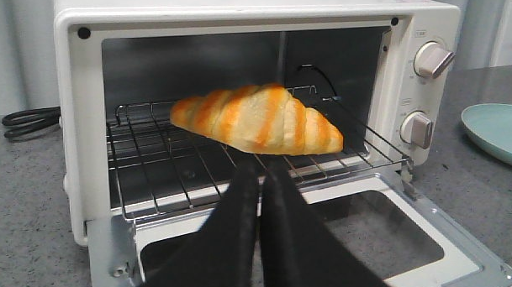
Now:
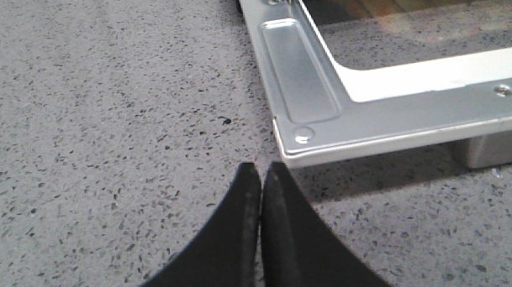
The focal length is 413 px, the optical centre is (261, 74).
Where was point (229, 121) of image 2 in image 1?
out of view
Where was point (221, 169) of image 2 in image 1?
out of view
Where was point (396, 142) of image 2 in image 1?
out of view
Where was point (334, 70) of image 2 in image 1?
out of view
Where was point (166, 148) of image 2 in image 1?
out of view
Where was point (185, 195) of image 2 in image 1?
out of view
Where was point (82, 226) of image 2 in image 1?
out of view
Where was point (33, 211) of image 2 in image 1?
out of view
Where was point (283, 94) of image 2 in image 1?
out of view
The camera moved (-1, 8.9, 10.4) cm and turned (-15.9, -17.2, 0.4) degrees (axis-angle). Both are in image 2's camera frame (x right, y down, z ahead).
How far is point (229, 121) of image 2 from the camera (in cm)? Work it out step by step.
Match in image 1: out of view, so can't triangulate
Depth ≈ 20.9 cm
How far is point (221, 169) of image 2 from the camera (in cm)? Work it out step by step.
Match in image 1: out of view, so can't triangulate
Depth ≈ 18.4 cm
